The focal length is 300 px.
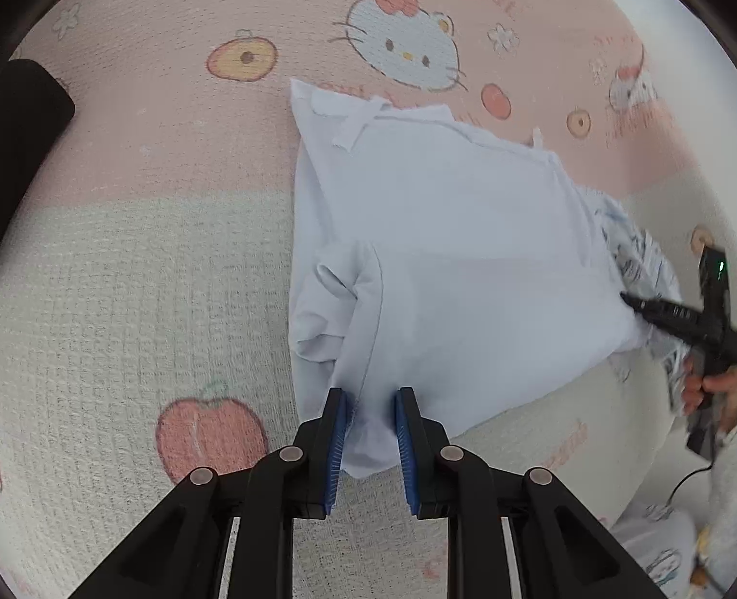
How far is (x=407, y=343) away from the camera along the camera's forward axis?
5.00 inches

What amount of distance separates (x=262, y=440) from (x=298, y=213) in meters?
0.130

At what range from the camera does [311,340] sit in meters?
0.137

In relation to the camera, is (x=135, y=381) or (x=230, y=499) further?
(x=135, y=381)

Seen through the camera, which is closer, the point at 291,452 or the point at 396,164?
the point at 291,452

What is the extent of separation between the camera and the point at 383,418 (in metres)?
0.116

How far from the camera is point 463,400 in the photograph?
139 millimetres

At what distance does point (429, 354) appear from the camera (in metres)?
0.131

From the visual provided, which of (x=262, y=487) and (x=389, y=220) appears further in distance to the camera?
(x=389, y=220)

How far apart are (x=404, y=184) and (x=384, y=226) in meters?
0.044

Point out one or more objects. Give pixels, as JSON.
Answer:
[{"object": "plain white garment", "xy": [470, 241]}]

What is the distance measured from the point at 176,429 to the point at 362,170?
195 millimetres

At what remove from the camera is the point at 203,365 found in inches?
5.14

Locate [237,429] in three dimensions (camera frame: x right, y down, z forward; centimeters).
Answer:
(-6.4, 6.3, 12.5)

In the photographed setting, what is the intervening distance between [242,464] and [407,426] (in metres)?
0.090

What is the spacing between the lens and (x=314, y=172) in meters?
0.184

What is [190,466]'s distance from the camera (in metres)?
0.110

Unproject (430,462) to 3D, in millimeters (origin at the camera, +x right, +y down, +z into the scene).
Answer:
(17, 45, 72)
